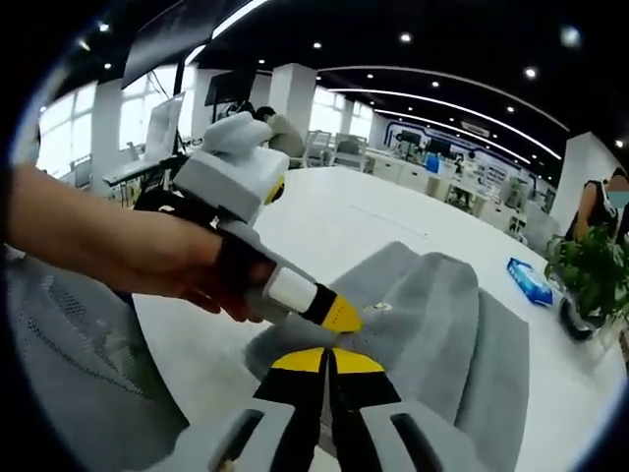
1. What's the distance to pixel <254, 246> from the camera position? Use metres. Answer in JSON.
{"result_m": 0.115}
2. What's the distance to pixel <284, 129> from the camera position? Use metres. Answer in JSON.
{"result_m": 1.808}
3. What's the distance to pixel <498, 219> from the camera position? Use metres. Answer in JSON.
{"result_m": 1.860}
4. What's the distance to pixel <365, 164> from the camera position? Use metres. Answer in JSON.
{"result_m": 2.614}
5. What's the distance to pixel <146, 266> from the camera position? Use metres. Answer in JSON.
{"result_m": 0.090}
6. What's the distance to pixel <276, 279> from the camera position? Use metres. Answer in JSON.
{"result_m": 0.118}
